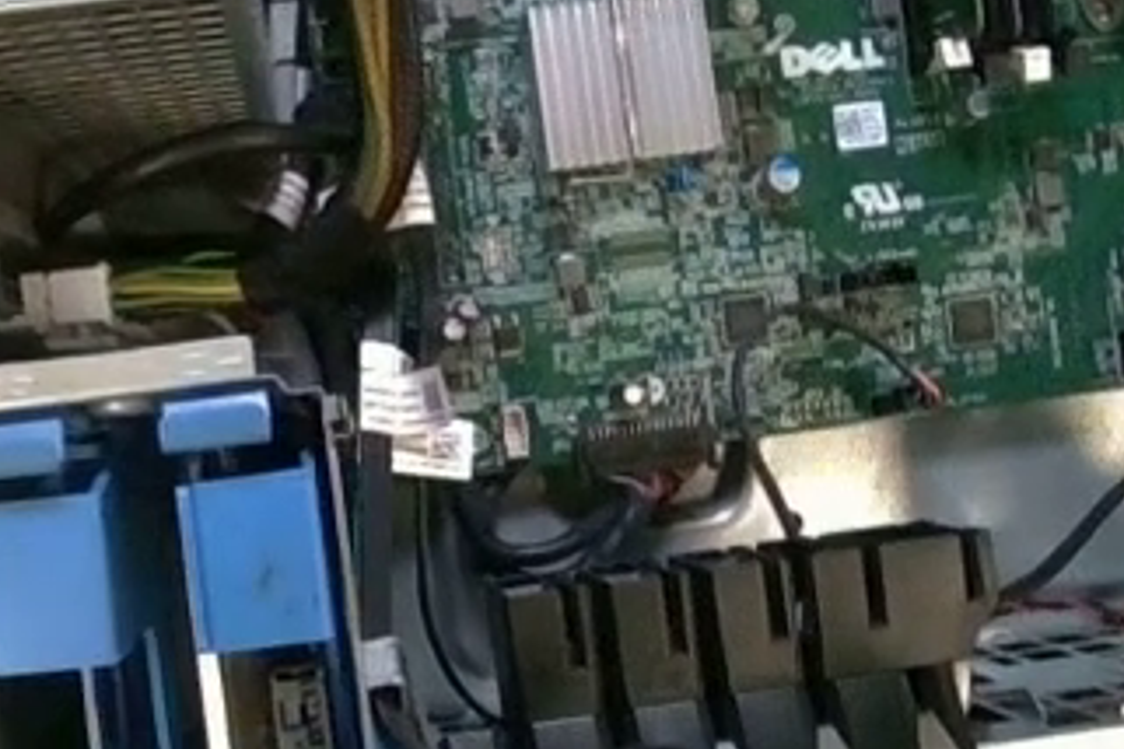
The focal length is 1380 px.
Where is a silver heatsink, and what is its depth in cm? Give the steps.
Location: (625, 61)
Edge pixels: (539, 86), (709, 62)
Size in pixels = sqrt((709 - 539)**2 + (86 - 62)**2) = 172 px
Physical size ~ 4.2 cm
Depth = focal length * physical size / size in pixels = 1380 * 4.2 / 172 = 33.7 cm
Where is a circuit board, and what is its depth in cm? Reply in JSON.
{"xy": [982, 218], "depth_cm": 35.3}
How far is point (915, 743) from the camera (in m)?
0.272
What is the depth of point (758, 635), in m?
0.277
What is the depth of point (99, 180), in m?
0.270
